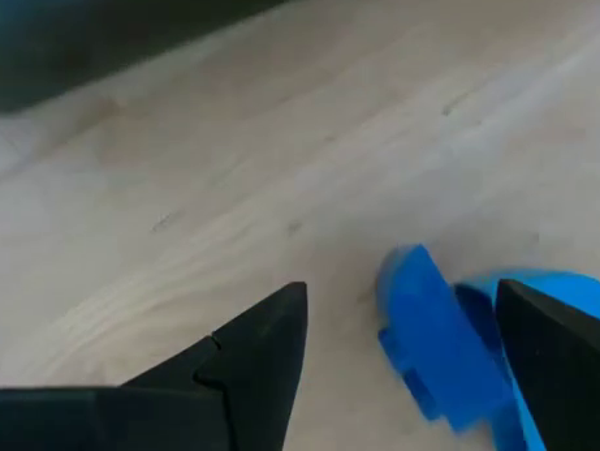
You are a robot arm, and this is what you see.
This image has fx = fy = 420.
Which direction, left or right, aligns the end effector with the blue brick @ (441, 347)? Reply in plain English. -> Right.
vertical offset, wrist-cam image, gripper line to the blue brick @ (441, 347)
Roughly is fine. Reply in plain English. -> Shift 2 cm down to line up.
What's the depth of the blue brick @ (441, 347) in this frame? Roughly is fine. Reply in plain English. -> Maybe 12 cm.
